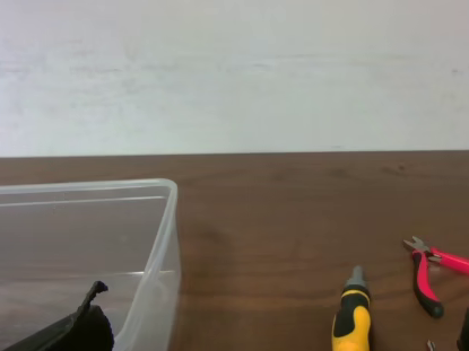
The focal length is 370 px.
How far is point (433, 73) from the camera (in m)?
0.549
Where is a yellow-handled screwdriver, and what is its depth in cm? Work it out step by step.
Pixel: (352, 319)
Edges: (335, 318), (370, 318)
Size in pixels = 370 - 335 = 35 px
Actual size: about 2.6 cm
Depth = focal length * actual size / size in pixels = 370 * 2.6 / 35 = 27.5 cm
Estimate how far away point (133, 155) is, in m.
0.611
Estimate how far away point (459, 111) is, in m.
0.580
